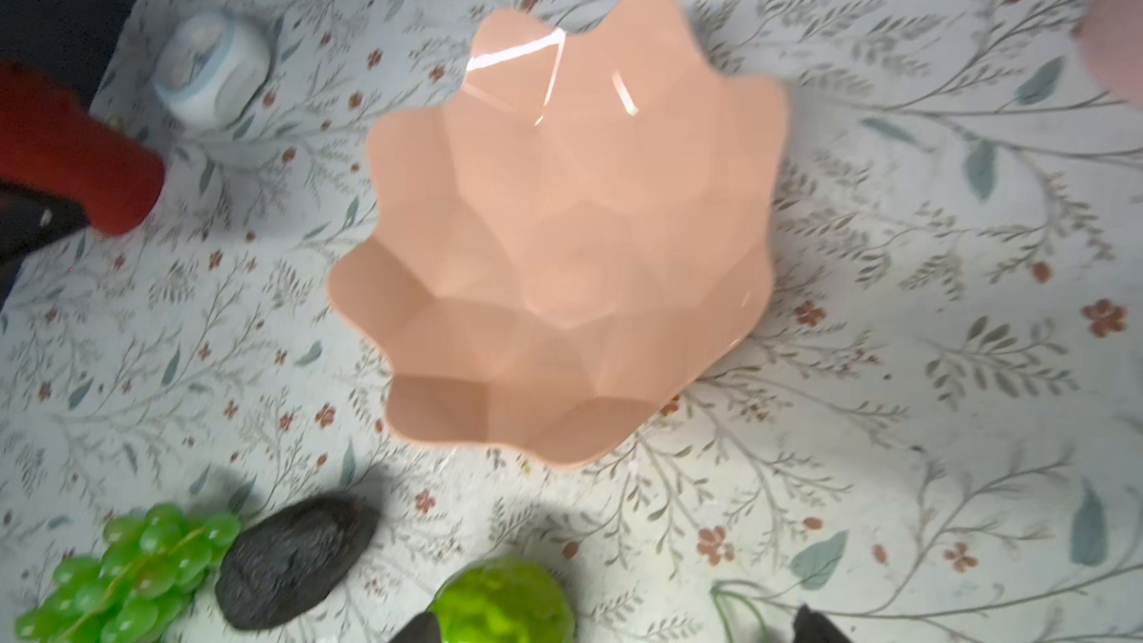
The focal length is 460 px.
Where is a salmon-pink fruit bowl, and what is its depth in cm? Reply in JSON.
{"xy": [560, 274], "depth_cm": 29.2}
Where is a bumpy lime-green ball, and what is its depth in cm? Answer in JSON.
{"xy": [502, 607], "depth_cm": 19.8}
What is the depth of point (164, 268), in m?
0.41
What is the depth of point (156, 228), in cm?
42.5
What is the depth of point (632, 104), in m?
0.27
